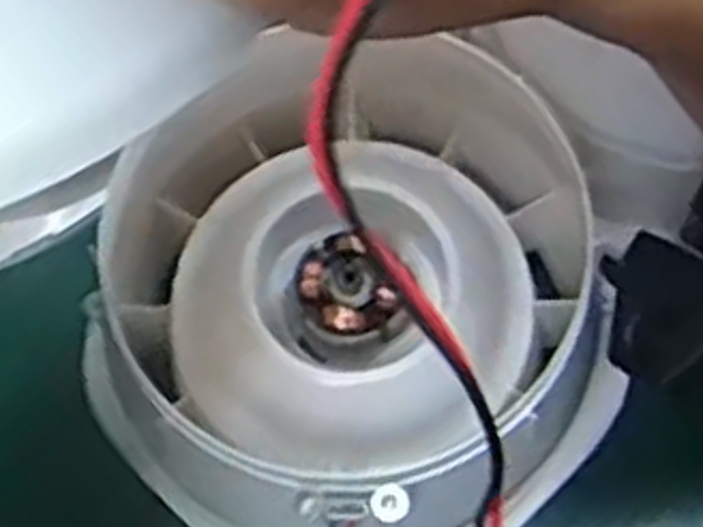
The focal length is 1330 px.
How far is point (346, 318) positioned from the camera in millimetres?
330

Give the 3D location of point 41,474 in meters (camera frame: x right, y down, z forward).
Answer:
(-0.090, 0.061, 0.384)

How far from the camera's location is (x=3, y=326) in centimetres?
39.8

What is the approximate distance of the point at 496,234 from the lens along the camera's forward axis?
35.3 centimetres

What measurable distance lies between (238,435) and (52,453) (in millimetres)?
78

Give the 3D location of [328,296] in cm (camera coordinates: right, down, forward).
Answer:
(-0.6, 0.8, 33.0)

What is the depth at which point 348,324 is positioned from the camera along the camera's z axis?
0.331m

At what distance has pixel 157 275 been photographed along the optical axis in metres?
0.361

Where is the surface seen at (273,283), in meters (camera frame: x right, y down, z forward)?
(-0.020, 0.005, 0.346)

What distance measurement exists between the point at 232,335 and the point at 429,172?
0.070m

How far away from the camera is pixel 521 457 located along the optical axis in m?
0.349

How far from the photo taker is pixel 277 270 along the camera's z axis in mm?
346

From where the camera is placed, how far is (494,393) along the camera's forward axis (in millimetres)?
344

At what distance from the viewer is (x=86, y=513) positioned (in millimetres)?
378
